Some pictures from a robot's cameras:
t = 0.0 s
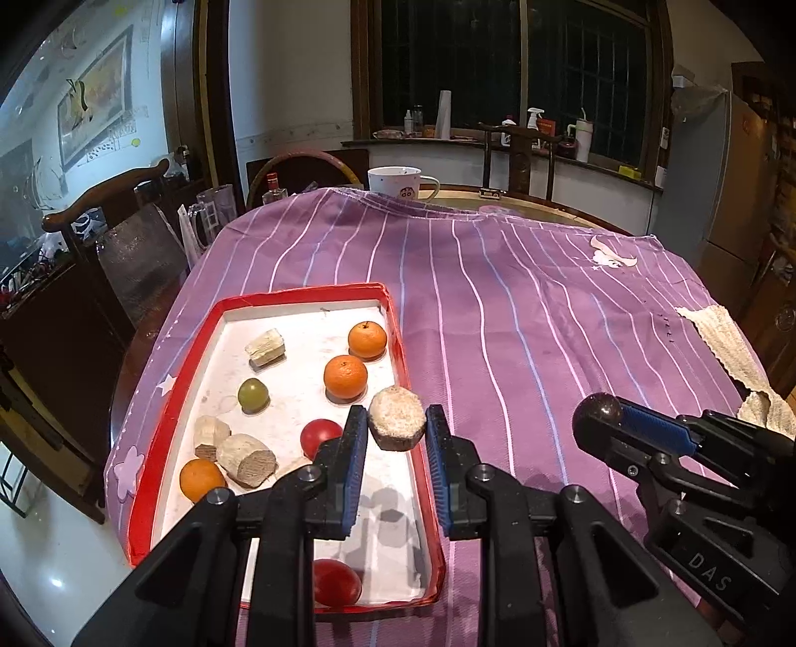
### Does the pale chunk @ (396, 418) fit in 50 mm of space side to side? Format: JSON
{"answer": true}

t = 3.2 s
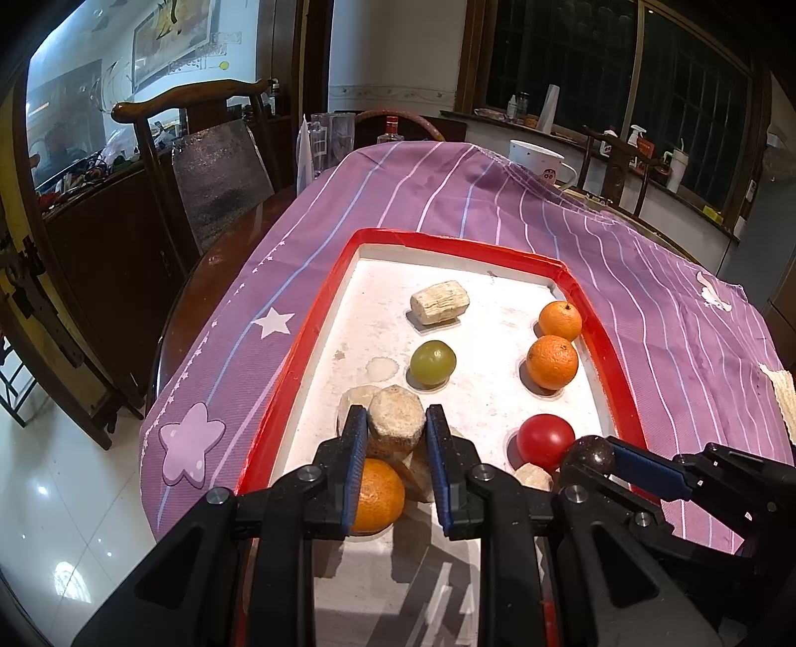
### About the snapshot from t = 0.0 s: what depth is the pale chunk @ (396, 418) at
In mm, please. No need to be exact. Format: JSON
{"answer_mm": 112}

